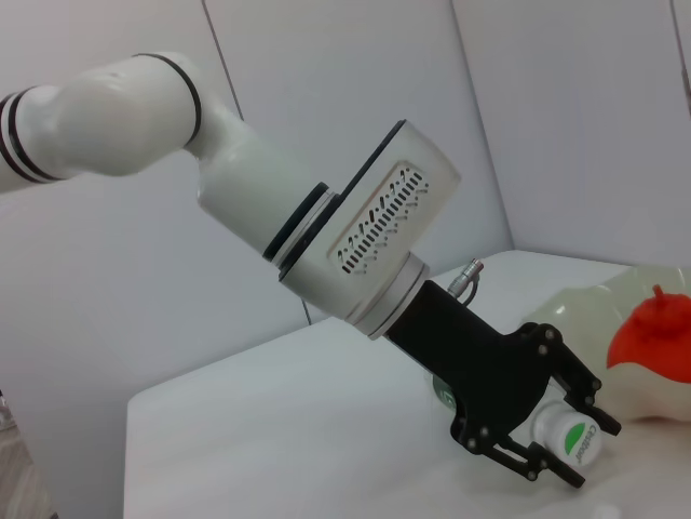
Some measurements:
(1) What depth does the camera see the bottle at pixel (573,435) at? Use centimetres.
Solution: 39.0 cm
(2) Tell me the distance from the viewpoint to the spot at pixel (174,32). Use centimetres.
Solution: 82.8 cm
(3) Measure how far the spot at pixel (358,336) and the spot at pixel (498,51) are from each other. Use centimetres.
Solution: 41.7 cm
